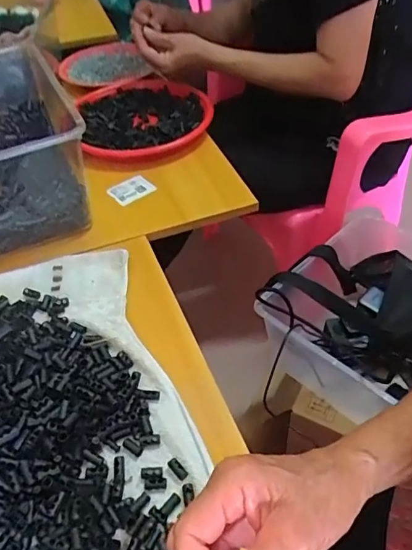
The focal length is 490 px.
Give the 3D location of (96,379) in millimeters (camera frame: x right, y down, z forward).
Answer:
(-106, 101, 473)

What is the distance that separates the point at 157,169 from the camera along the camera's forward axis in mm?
721

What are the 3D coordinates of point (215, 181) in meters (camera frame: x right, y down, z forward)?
(0.014, -0.135, 0.710)

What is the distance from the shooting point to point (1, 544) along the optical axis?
0.376 meters

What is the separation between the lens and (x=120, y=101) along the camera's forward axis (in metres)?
0.880

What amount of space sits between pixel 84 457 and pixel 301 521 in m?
0.224

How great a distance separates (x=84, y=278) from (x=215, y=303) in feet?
1.788

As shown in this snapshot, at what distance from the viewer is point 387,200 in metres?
1.049

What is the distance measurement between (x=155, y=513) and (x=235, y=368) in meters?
0.624

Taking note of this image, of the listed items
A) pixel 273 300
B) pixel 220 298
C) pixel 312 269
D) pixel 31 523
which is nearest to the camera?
pixel 31 523

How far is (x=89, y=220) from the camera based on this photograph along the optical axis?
64.4cm

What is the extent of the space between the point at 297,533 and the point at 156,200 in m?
0.509

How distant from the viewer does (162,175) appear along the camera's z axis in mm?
723

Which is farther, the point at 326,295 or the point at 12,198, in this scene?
the point at 326,295

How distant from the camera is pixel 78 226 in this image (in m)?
0.633

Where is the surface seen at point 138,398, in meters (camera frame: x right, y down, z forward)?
(-0.063, 0.117, 0.458)

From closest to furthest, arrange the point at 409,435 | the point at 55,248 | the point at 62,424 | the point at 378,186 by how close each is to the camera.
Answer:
the point at 409,435 → the point at 62,424 → the point at 55,248 → the point at 378,186

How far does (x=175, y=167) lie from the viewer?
0.739 meters

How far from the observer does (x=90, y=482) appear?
404 mm

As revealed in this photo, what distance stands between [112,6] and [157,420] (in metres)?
1.483

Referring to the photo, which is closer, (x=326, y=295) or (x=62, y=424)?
(x=62, y=424)

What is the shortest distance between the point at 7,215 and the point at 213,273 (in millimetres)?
544

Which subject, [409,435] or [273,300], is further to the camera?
[273,300]
